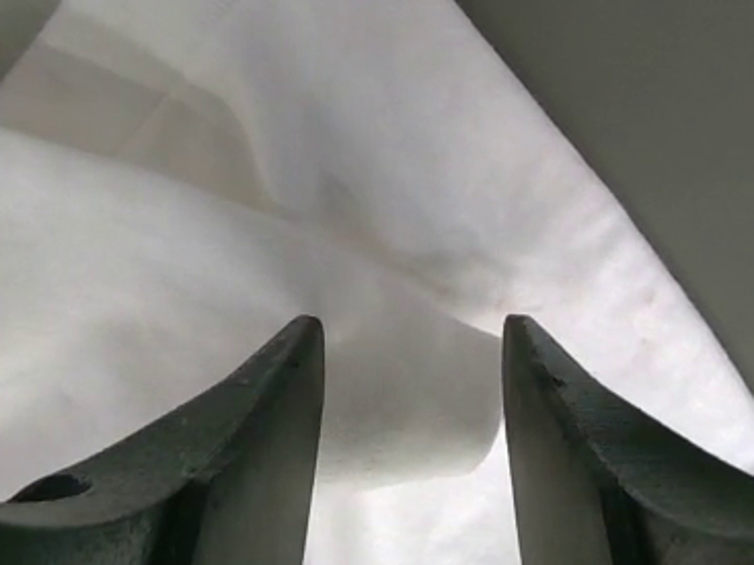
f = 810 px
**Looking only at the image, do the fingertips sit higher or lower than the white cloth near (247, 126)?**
lower

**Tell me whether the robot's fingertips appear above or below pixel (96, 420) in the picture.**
above

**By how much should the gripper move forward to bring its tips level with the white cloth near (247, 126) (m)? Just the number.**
0.027

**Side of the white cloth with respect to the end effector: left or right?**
left

